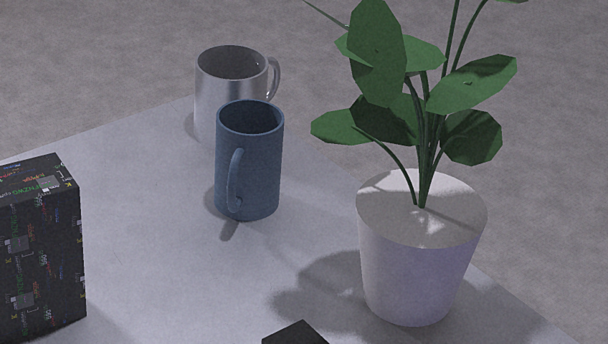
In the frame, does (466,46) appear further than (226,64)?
Yes

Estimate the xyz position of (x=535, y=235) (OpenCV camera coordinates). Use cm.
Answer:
(54.8, 15.0, 274.3)

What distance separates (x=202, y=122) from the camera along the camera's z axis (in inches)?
55.04

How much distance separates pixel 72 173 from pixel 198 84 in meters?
0.18

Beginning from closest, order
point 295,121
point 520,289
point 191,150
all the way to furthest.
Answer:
point 191,150 → point 520,289 → point 295,121

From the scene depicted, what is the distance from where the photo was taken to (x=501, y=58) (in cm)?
104.5

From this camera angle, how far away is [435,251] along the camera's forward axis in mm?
1092

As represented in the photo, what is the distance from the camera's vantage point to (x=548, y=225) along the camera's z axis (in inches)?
109.41

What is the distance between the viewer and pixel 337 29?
11.551 feet

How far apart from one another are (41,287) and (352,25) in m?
0.40

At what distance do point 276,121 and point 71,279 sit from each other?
30.4 cm

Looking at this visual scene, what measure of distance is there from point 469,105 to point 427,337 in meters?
0.27

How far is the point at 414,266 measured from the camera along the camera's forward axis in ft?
3.64

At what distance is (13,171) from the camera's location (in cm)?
107.3

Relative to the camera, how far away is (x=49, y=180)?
3.497 ft

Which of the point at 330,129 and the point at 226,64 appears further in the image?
the point at 226,64

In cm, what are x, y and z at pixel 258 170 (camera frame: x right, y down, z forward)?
(-5.0, -0.1, 126.1)

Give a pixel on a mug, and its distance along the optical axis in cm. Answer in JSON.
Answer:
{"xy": [229, 90], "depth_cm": 135.7}
